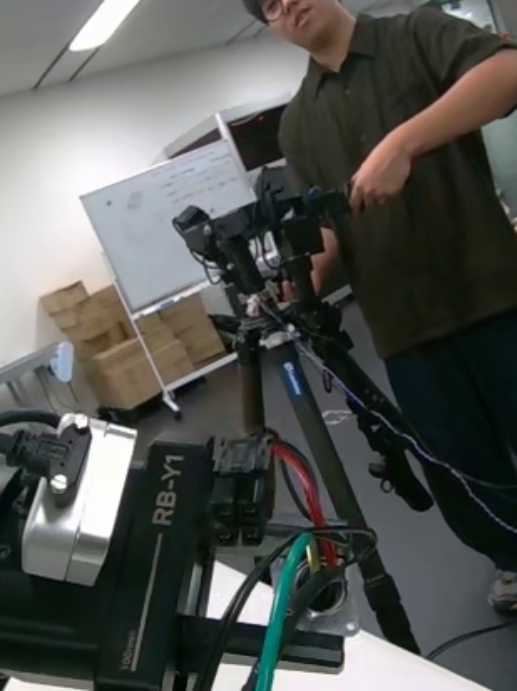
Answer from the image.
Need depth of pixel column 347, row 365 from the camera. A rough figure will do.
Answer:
103cm
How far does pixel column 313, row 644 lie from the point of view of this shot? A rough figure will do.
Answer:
23cm
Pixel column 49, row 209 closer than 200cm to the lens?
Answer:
No
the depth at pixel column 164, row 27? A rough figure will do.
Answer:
498cm
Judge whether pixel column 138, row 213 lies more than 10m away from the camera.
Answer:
No
